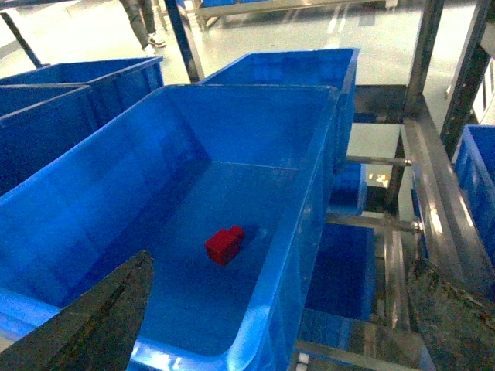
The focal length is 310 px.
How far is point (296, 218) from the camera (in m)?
0.27
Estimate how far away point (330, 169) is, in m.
0.46
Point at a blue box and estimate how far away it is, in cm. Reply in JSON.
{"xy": [330, 67], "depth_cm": 87.7}
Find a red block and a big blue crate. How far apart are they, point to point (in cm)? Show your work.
Red block: at (222, 246), depth ≈ 42.8 cm
Big blue crate: at (171, 174), depth ≈ 61.6 cm
Gap across the image ≈ 16.4 cm
Depth gap = 61.6 - 42.8 = 18.8 cm
Total distance = √(gap across the image² + depth gap²) = √(16.4² + 18.8²) = 24.9 cm
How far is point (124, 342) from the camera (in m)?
0.08
